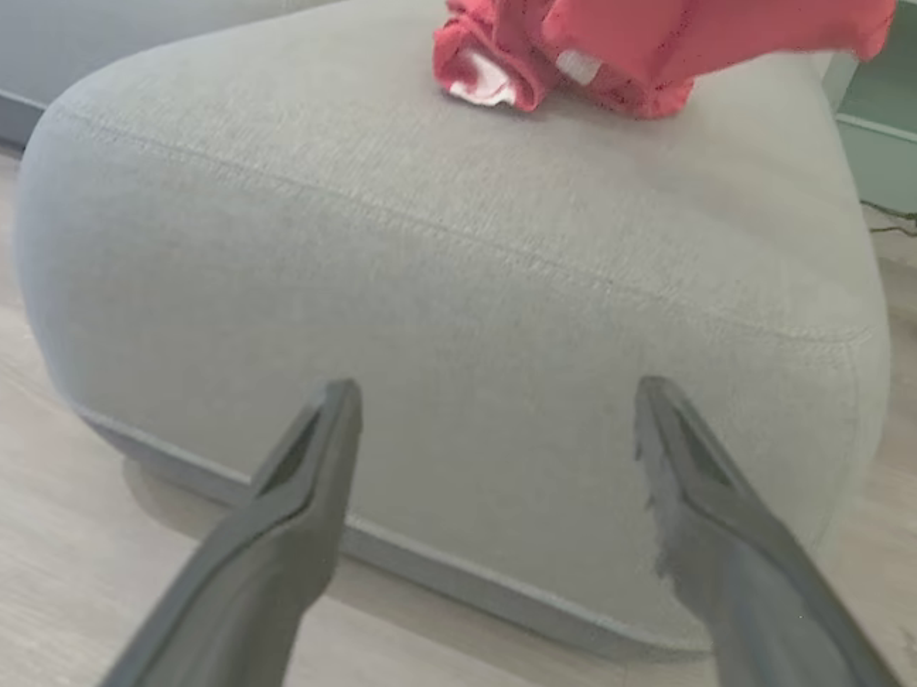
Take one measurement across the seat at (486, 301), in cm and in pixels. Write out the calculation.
Actual span: about 56.5 cm
Endpoints: (17, 188), (887, 399)
Apparent span = sqrt((887 - 17)^2 + (399 - 188)^2) = 895 px
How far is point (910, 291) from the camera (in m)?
1.278
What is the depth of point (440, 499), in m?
0.452
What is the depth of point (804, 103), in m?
0.651
